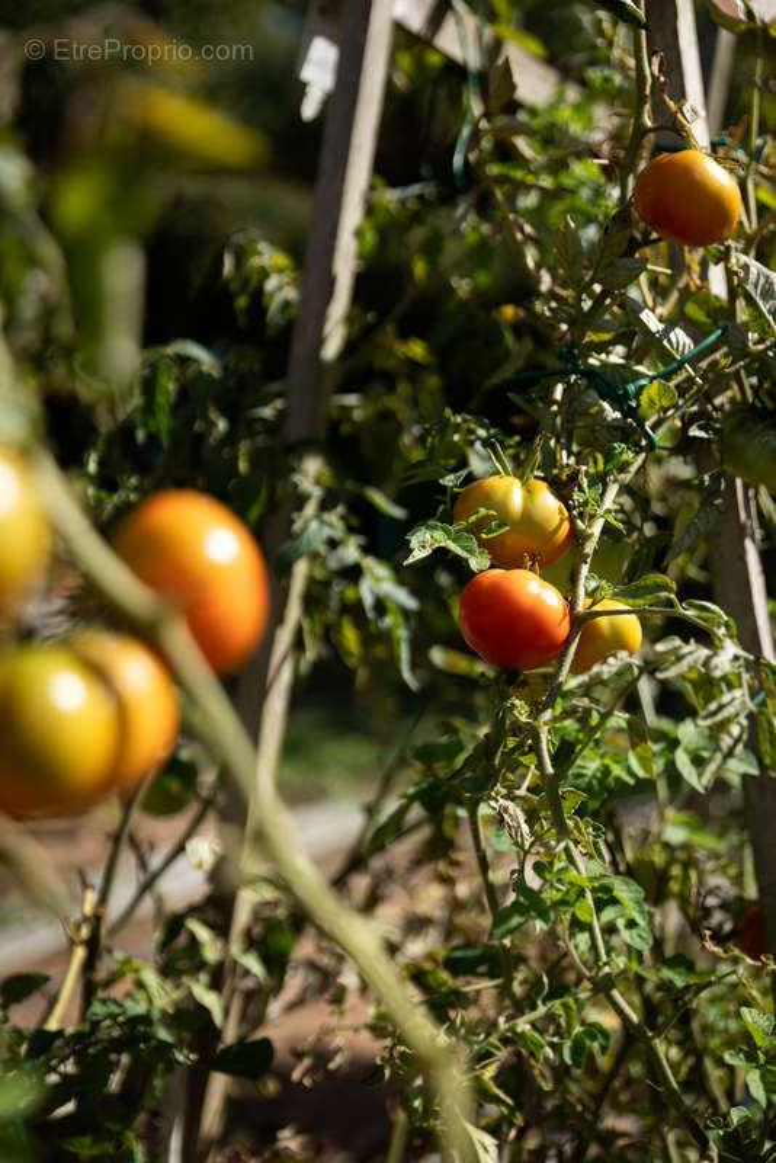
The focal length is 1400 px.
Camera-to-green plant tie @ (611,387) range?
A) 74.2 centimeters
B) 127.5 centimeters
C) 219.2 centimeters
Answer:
A) 74.2 centimeters
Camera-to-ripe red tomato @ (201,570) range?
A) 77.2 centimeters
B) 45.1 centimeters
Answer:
B) 45.1 centimeters
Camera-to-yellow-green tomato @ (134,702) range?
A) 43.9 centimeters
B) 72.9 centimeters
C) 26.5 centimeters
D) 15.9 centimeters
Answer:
A) 43.9 centimeters
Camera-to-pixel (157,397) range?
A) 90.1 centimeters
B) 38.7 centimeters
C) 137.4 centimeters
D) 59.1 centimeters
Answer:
A) 90.1 centimeters
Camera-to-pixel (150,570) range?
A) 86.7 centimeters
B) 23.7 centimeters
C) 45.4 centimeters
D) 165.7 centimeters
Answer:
C) 45.4 centimeters
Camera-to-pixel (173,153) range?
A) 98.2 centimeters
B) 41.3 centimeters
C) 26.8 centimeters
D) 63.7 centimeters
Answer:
B) 41.3 centimeters
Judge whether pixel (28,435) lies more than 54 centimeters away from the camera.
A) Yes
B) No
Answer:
B) No
